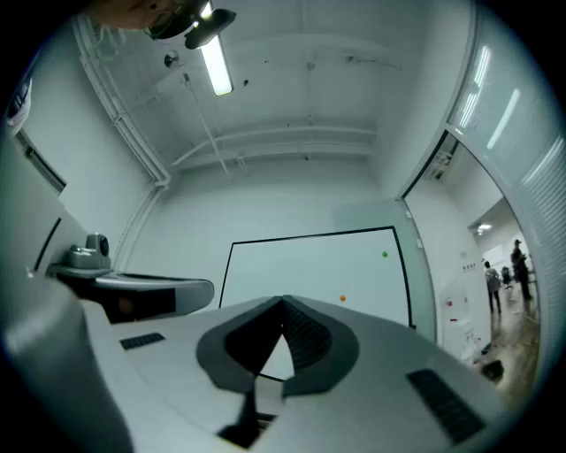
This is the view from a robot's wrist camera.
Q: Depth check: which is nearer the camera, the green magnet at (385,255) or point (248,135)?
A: green magnet at (385,255)
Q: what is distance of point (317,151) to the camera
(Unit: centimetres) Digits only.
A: 197
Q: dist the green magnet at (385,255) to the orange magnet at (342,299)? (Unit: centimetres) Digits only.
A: 35
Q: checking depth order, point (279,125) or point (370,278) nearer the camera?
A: point (370,278)
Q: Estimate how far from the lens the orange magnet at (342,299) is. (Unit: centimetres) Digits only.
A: 62
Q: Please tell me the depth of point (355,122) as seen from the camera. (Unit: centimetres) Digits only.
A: 167
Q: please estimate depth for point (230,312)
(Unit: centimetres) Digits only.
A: 7
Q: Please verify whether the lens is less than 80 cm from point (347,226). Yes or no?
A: No.
